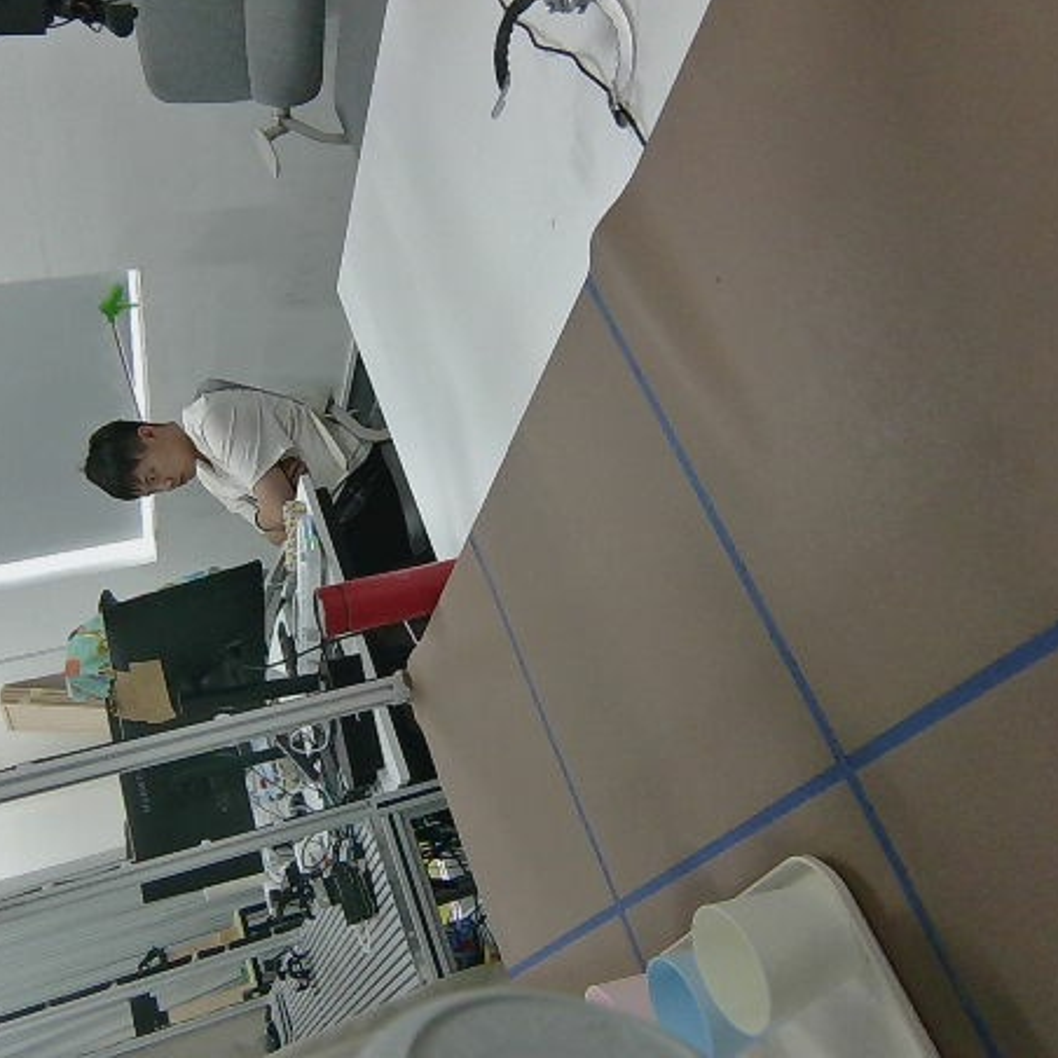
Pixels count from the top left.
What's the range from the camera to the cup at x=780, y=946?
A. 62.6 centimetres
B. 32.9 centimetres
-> A
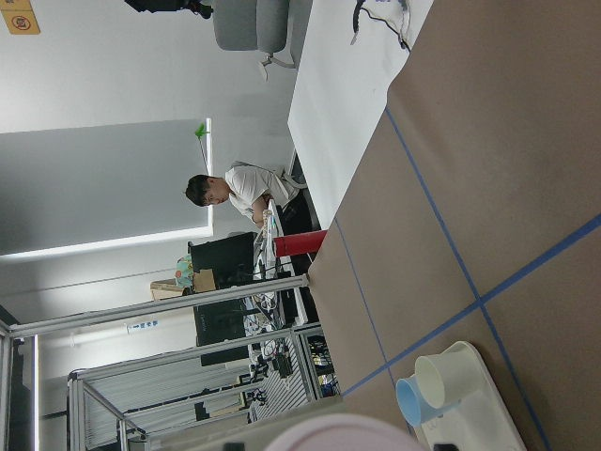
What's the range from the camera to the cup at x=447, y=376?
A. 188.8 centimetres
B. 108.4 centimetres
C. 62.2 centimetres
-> C
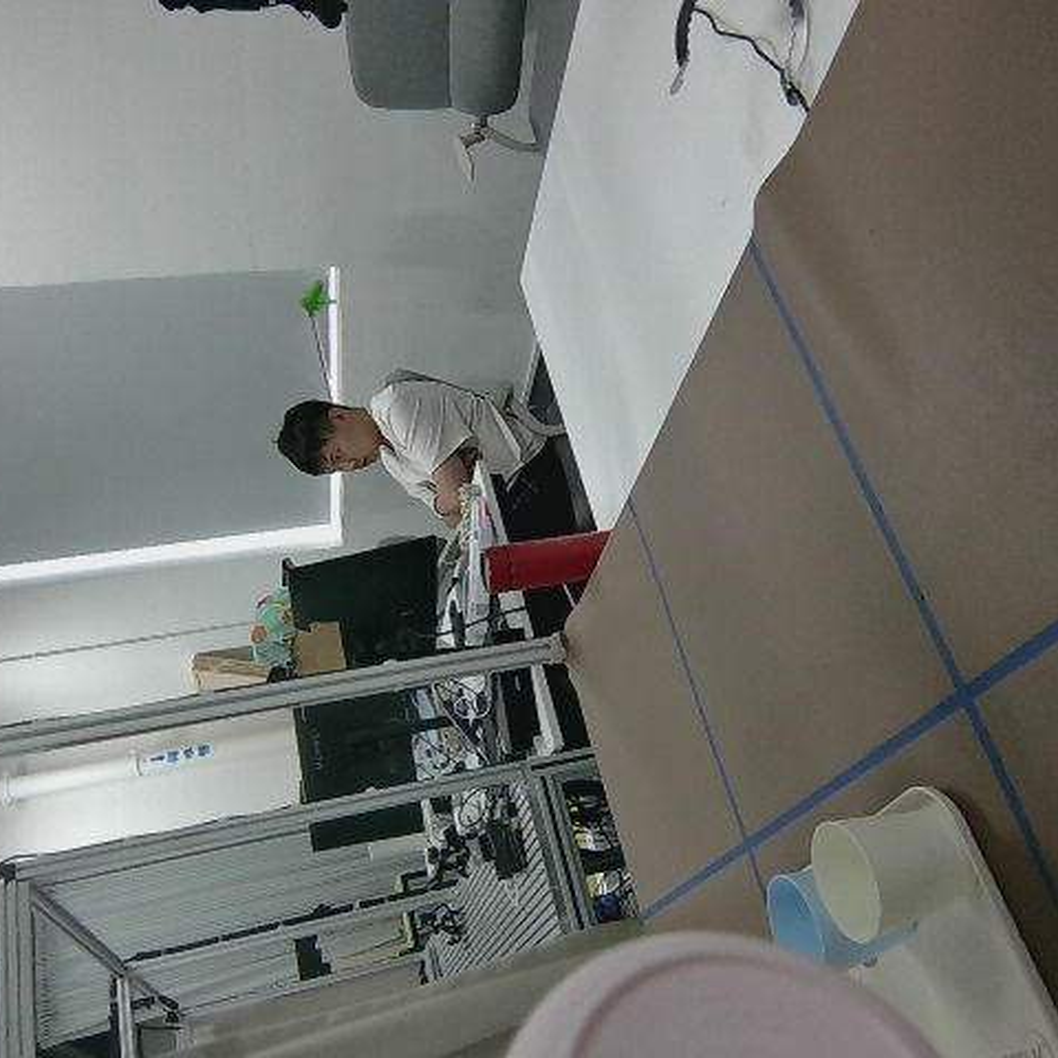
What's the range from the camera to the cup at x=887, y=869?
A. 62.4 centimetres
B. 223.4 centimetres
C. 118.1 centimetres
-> A
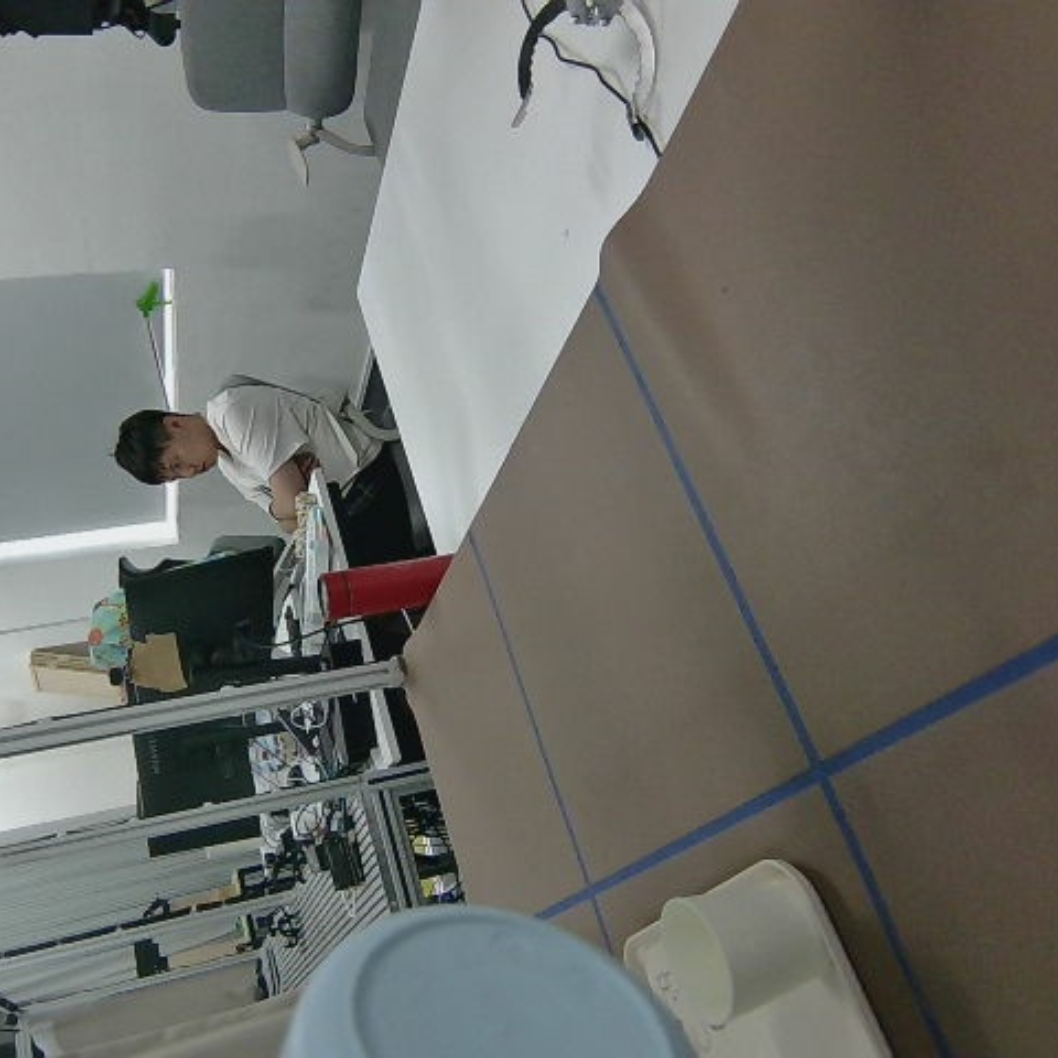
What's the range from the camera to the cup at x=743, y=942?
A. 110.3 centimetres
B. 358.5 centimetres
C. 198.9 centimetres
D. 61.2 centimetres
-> D
